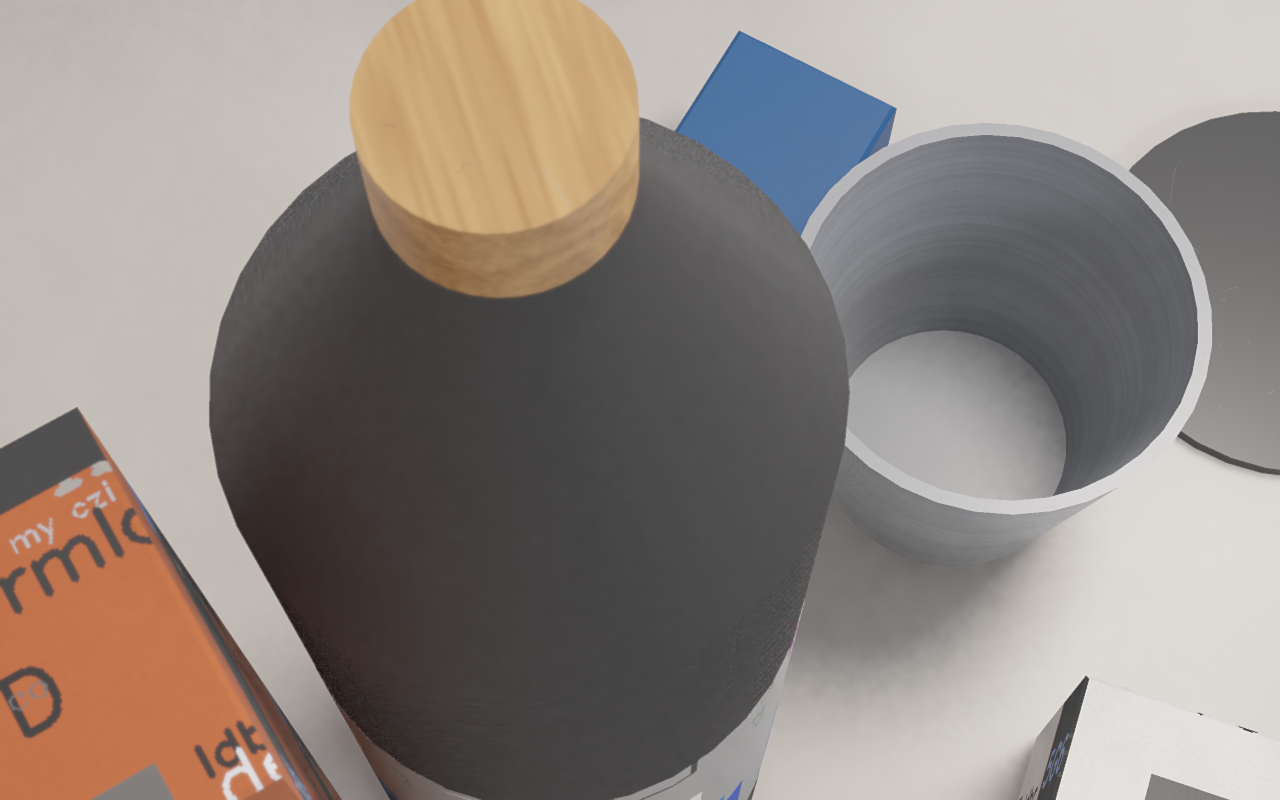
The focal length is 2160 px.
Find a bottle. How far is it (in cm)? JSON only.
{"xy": [533, 422], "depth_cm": 25.0}
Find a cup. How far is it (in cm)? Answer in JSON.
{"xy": [1003, 335], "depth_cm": 54.3}
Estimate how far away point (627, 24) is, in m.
0.58
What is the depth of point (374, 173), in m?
0.22
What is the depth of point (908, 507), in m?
0.47
